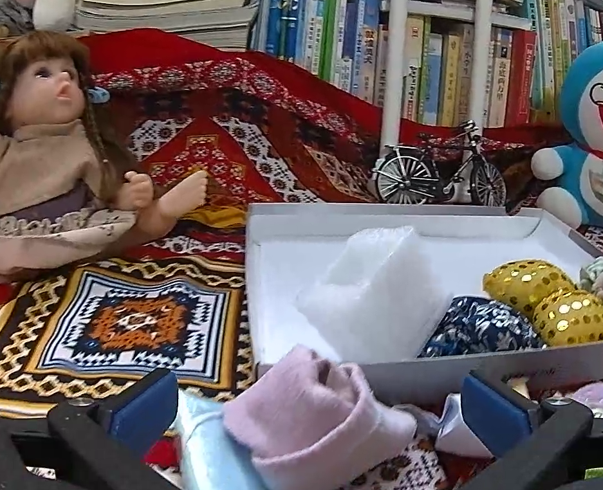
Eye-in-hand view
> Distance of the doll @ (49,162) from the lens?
33.8 centimetres
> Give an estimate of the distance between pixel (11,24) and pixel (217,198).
34.6 centimetres
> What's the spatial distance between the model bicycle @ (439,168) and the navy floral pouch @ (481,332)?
33.2 centimetres
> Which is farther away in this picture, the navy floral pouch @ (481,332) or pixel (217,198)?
pixel (217,198)
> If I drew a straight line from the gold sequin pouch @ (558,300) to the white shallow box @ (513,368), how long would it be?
7.3 centimetres
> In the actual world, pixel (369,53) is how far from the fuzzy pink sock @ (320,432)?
47.3 centimetres
